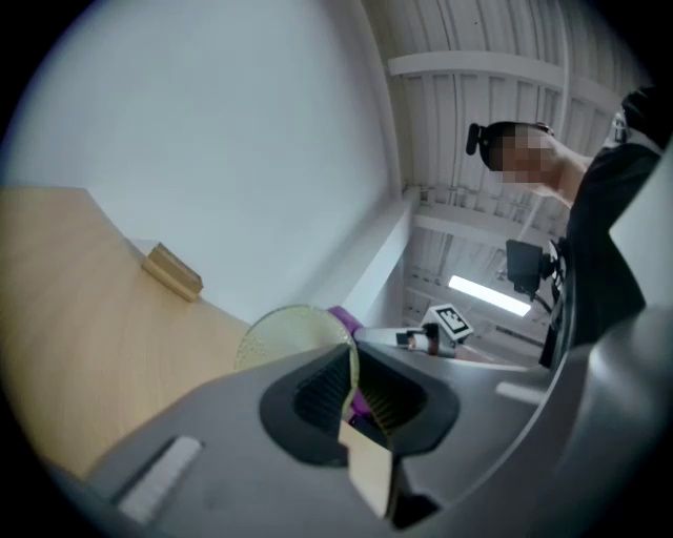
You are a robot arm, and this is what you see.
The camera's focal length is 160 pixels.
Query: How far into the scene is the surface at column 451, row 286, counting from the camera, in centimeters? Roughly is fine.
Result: roughly 187 cm
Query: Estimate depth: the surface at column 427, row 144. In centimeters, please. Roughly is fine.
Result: roughly 126 cm
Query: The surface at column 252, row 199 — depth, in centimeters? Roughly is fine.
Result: roughly 63 cm
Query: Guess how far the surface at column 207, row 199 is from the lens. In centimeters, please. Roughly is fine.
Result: roughly 49 cm
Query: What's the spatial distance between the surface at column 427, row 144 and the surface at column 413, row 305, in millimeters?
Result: roughly 3247 mm
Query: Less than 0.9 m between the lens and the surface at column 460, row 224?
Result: no
